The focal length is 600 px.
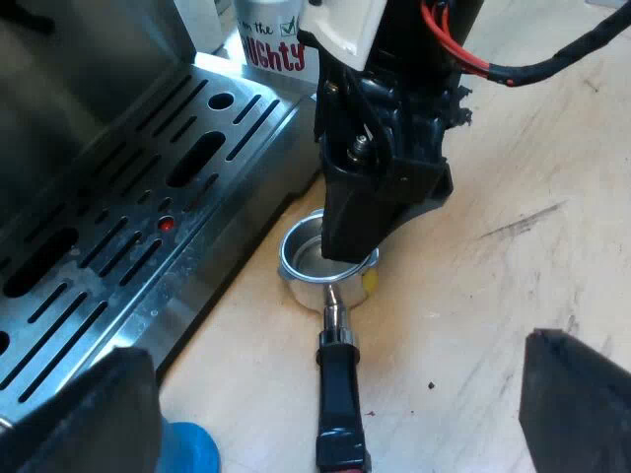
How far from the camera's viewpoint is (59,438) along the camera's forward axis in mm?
84

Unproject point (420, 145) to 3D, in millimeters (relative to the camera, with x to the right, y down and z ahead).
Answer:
(35, -39, 217)

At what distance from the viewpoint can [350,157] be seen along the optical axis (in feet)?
0.783

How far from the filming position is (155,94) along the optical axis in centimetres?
45.1

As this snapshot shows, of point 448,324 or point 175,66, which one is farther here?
point 175,66

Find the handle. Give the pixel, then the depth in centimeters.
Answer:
(340, 393), 32.4 centimeters

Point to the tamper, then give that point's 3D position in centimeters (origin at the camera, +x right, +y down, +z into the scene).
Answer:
(187, 448), at (-7.1, 10.4, 31.6)

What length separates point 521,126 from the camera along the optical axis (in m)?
0.473

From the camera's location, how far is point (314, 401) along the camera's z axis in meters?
0.350

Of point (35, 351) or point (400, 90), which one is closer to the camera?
point (400, 90)

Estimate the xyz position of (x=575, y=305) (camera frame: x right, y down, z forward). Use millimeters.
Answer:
(155, 34, 372)

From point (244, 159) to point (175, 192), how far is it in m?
0.050

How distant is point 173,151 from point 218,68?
93 millimetres

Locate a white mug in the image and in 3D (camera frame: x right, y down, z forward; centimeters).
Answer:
[271, 39], at (-4.1, -16.6, 47.2)

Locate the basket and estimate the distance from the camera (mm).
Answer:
(301, 258), 387 mm

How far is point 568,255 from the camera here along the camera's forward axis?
1.296 ft

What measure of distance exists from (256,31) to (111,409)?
42.1cm

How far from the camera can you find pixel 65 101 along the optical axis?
394mm

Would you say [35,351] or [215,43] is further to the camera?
[215,43]

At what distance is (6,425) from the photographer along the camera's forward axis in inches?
11.76

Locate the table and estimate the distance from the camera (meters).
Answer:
(513, 276), 0.390 meters

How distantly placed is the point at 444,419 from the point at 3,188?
0.984 ft
